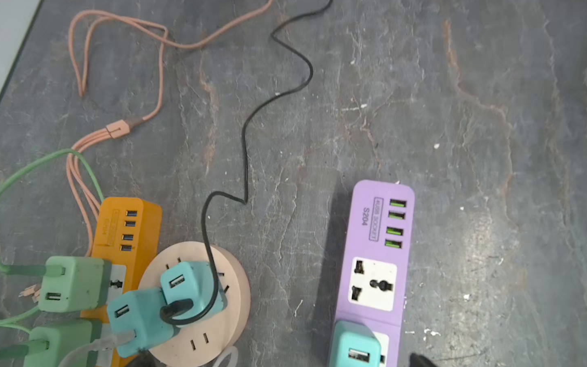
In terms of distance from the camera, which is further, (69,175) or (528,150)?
(69,175)

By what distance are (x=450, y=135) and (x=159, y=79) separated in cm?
32.4

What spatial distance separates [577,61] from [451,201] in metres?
0.166

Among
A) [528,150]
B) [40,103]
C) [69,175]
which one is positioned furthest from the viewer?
[40,103]

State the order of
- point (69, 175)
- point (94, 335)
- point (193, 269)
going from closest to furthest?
point (193, 269)
point (94, 335)
point (69, 175)

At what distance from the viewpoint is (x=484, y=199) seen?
245 millimetres

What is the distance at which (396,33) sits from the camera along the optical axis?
0.303 metres

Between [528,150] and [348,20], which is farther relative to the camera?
[348,20]

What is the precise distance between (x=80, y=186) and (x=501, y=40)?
0.468 meters

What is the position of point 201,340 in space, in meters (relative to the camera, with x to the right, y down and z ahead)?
(-0.078, 0.124, 0.215)

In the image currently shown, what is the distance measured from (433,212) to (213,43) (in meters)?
0.297

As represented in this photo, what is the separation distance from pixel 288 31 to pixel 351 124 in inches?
5.13

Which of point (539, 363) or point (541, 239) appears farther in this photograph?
point (541, 239)

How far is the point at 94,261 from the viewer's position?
22.3 cm

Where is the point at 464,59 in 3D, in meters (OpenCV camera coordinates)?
(0.165, -0.111, 0.285)

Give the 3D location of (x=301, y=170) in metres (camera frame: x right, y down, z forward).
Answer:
(0.007, -0.011, 0.276)

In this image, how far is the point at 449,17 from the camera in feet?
0.982

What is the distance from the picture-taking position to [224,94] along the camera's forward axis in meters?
0.314

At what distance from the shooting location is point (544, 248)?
0.228 meters

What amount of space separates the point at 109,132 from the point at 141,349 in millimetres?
234

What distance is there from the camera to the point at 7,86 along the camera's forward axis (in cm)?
36.9

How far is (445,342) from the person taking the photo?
0.714 ft

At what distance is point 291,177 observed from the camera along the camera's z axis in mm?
275
